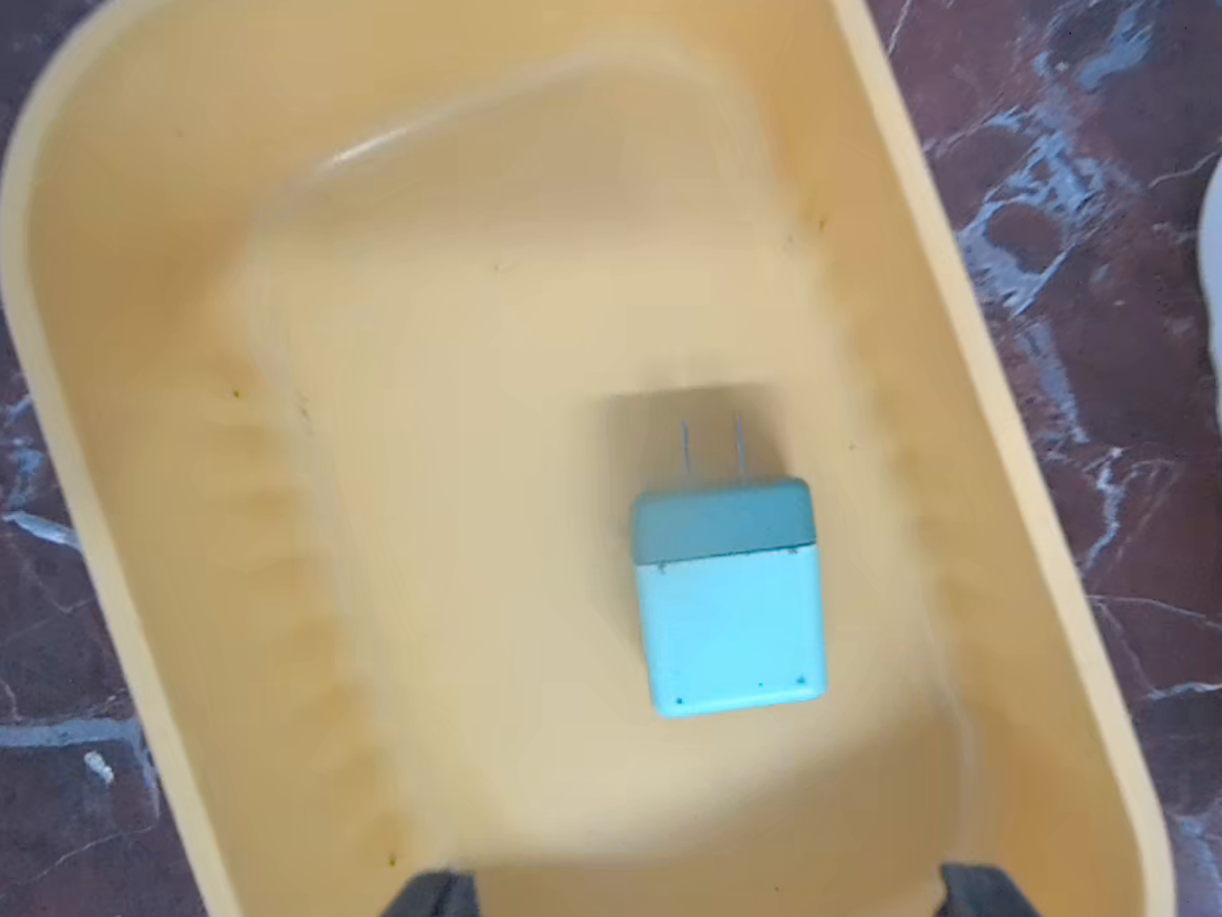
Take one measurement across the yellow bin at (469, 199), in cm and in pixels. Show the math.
Physical span ≈ 16.3 cm
Opposite edges: (140, 718), (1013, 408)
Span in the image = √((1013 - 140)² + (718 - 408)²) = 926 px
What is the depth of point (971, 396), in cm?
16.2
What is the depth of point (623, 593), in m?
0.220
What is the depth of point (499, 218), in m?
0.221
